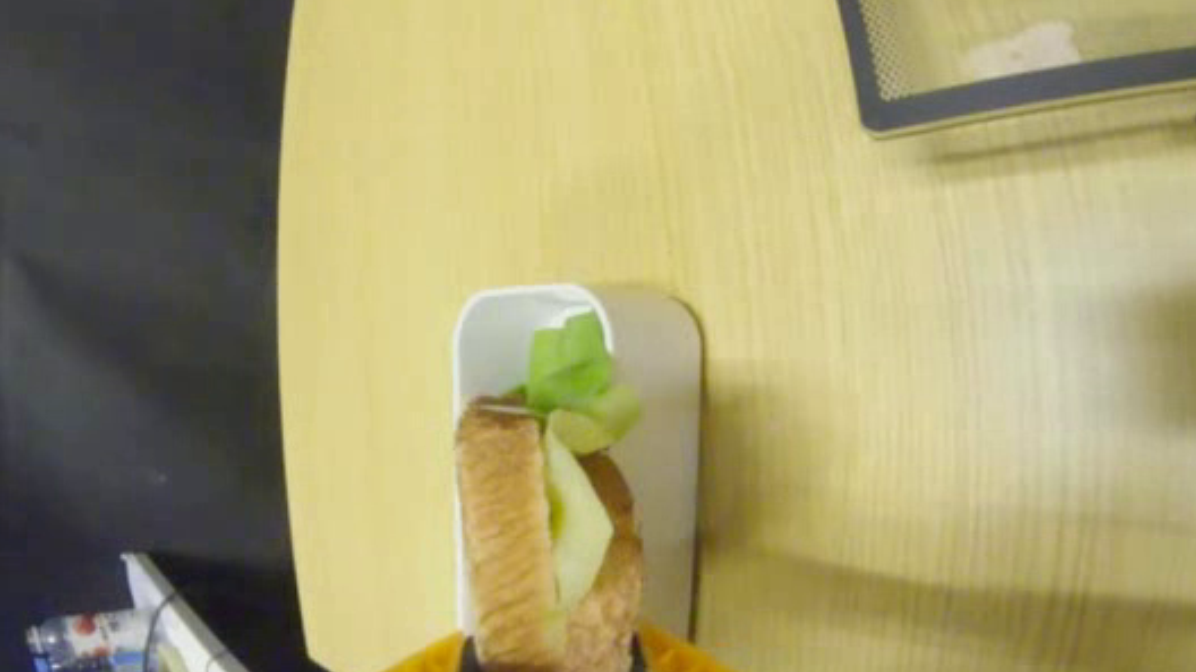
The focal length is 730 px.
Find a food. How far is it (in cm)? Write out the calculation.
Location: (569, 625)
Endpoints: (467, 579), (641, 574)
Span in the image = sqrt((641 - 467)**2 + (579 - 574)**2) = 174 px
Real span ~ 3.2 cm
Depth = focal length * real span / span in the image = 730 * 3.2 / 174 = 13.4 cm
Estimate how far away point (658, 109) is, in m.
0.252
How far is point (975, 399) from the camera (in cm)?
17.6
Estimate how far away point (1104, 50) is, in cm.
13.7
